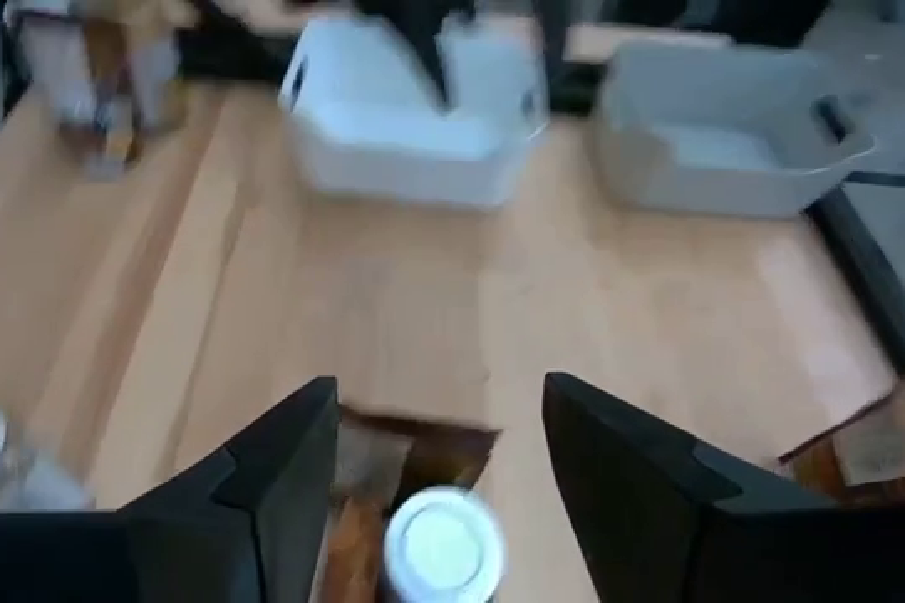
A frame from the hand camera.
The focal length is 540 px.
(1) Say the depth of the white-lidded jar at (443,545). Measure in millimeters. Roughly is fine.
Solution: 200 mm
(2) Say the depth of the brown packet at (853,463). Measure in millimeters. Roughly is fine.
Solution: 291 mm
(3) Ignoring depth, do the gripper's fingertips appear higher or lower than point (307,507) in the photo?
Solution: higher
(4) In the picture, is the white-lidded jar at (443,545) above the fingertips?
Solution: no
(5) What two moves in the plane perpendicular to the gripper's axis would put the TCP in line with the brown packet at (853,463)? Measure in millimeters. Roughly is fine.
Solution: 243 mm to the right, 127 mm down
